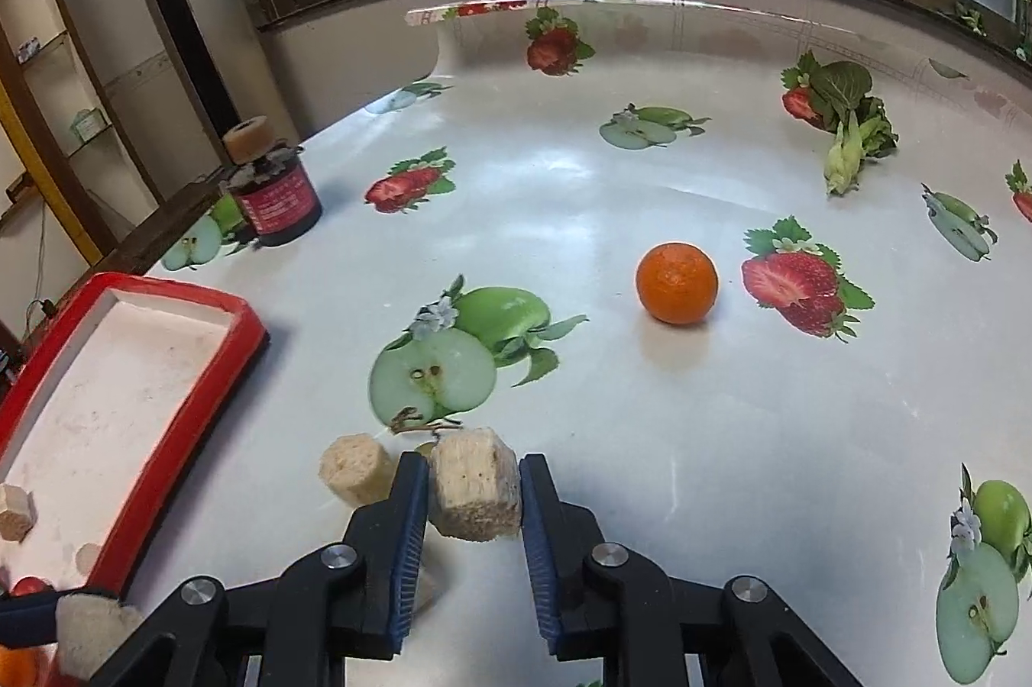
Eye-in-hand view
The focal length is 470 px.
**Question:** If the orange at pixel (675, 277) were stacked directly on top of the small beige block at pixel (476, 476), which way would the orange at pixel (675, 277) have to shift sideways in the image: left or right?
**Answer:** Left

**Question:** Is it false that the small beige block at pixel (476, 476) is closer to the camera than the orange at pixel (675, 277)?
**Answer:** No

**Question:** If you ran a tape measure from the lens to each object, which of the small beige block at pixel (476, 476) or the orange at pixel (675, 277) would give the larger reading?
**Answer:** The orange

